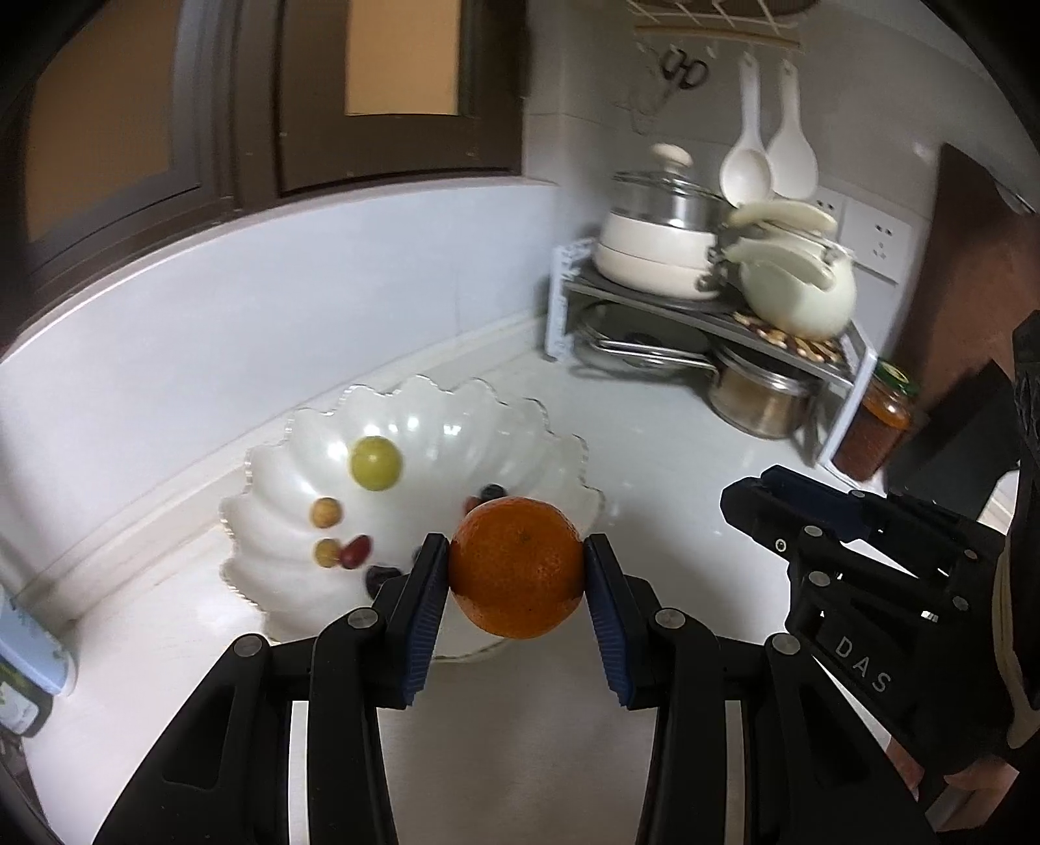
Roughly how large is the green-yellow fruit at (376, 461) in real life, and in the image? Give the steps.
True size ≈ 4.8 cm
Edges: (376, 436), (376, 491)
Apparent size = 491 − 436 = 55 px
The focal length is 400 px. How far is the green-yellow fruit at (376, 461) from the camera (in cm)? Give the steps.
Depth = focal length × true size / apparent size = 400 × 4.8 / 55 = 34.9 cm
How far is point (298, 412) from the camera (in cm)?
32.7
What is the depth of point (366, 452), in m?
0.326
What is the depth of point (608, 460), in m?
0.399
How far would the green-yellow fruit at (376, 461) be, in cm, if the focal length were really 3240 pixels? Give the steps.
Depth = focal length × true size / apparent size = 3240 × 4.8 / 55 = 282.8 cm
